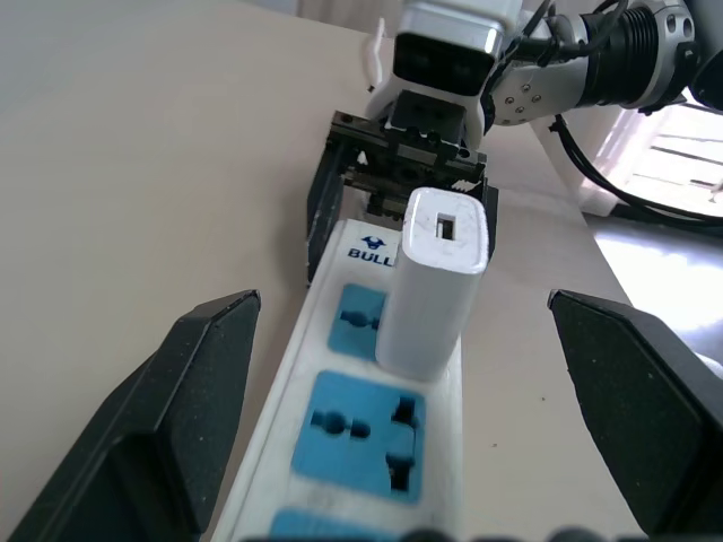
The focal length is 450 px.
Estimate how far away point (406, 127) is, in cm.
20.0
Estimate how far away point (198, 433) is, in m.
0.068
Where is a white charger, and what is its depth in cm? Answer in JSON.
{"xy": [443, 256], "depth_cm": 11.7}
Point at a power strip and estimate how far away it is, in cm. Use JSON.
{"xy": [355, 451], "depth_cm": 11.8}
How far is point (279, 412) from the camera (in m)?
0.123
